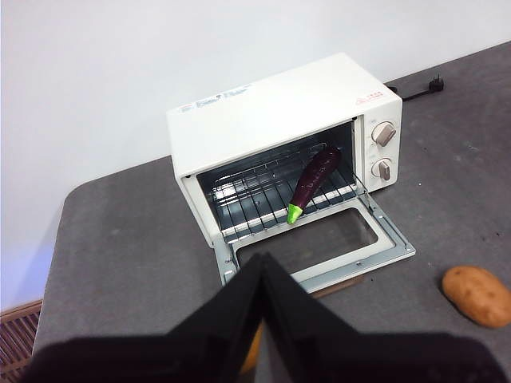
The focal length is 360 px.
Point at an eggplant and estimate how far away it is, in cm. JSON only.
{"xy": [325, 161], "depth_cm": 61.1}
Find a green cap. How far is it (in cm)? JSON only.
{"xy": [295, 211], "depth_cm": 57.4}
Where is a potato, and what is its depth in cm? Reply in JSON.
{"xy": [477, 293], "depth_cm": 46.6}
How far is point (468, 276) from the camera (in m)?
0.49
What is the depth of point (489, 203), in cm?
62.8
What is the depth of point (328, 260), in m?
0.61
